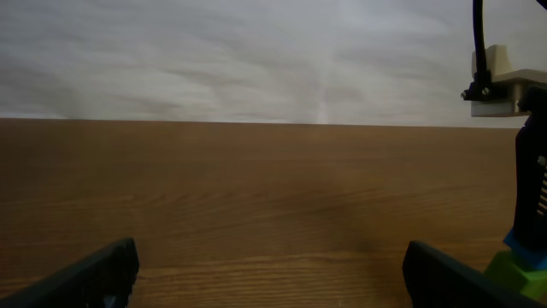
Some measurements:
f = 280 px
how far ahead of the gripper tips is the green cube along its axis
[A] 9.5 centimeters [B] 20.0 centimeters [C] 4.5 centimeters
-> A
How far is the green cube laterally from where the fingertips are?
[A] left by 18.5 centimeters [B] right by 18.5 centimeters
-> B
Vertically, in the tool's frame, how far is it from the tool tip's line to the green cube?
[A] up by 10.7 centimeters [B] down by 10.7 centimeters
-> B
